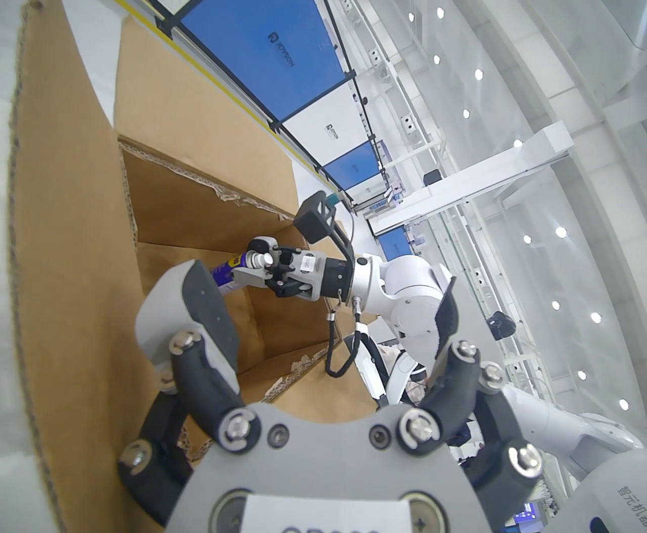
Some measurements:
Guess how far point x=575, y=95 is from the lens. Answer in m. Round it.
~3.5m.

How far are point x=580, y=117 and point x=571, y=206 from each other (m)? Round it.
~1.5m.

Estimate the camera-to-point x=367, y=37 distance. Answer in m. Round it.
~4.9m.

